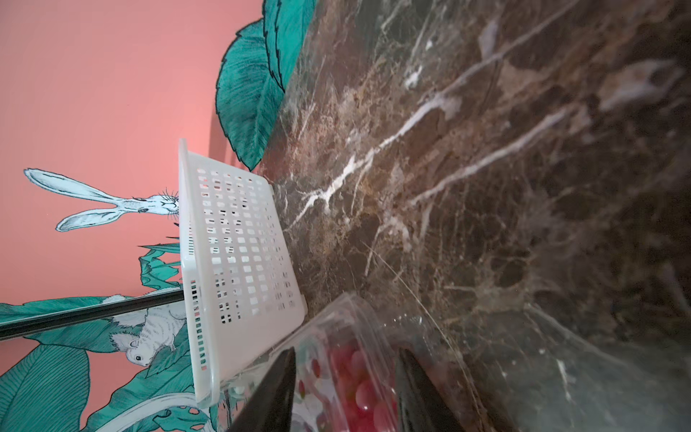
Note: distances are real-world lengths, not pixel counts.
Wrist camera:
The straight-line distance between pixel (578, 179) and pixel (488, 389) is 101 millimeters.
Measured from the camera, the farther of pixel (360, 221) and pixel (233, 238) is pixel (233, 238).
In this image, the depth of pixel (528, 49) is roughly 100 millimeters.
